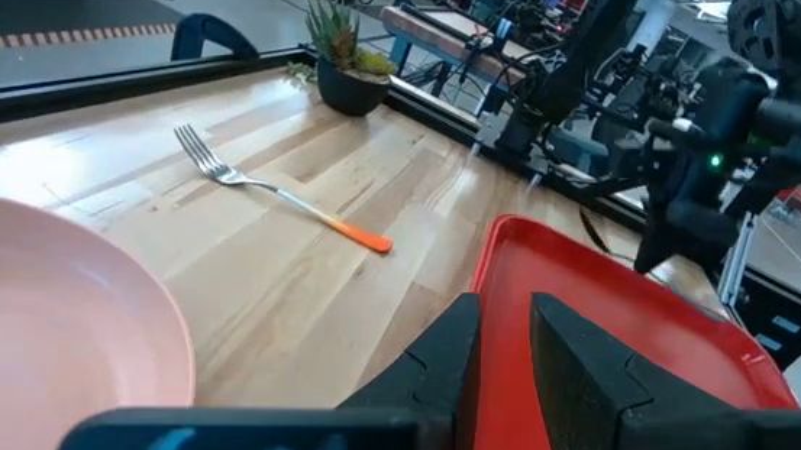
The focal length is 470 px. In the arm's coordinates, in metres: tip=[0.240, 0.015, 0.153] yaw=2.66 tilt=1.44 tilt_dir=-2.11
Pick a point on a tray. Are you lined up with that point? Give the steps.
Tray: pixel (532, 259)
Going straight down, the gripper lands: below the image
Gap right in the image ≈ 0.140 m
Gap up in the image ≈ 0.363 m
Image right, in the arm's axes = (cos(yaw), sin(yaw)) = (cos(2.66), sin(2.66)) = (-0.886, 0.463)
Image up, in the arm's axes = (-sin(yaw), cos(yaw)) = (-0.463, -0.886)
Move = gap right * image right + gap up * image up = 0.140 * (-0.886, 0.463) + 0.363 * (-0.463, -0.886) = (-0.292, -0.257) m
Target = tip + move = (0.240, 0.015) + (-0.292, -0.257) = (-0.052, -0.242) m
Length of the move = sqrt((-0.292)^2 + (-0.257)^2) = 0.389 m
Lined up (within 0.02 m)? 0.389 >= 0.02, so no
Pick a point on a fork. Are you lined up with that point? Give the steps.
Fork: pixel (220, 172)
Going straight down, the gripper lands: below the image
Gap right in the image ≈ -0.174 m
Gap up in the image ≈ 0.297 m
Image right, in the arm's axes = (cos(yaw), sin(yaw)) = (cos(2.66), sin(2.66)) = (-0.886, 0.463)
Image up, in the arm's axes = (-sin(yaw), cos(yaw)) = (-0.463, -0.886)
Move = gap right * image right + gap up * image up = -0.174 * (-0.886, 0.463) + 0.297 * (-0.463, -0.886) = (0.017, -0.344) m
Target = tip + move = (0.240, 0.015) + (0.017, -0.344) = (0.257, -0.329) m
Length of the move = sqrt(0.017^2 + (-0.344)^2) = 0.344 m
Lined up (within 0.02 m)? 0.344 >= 0.02, so no
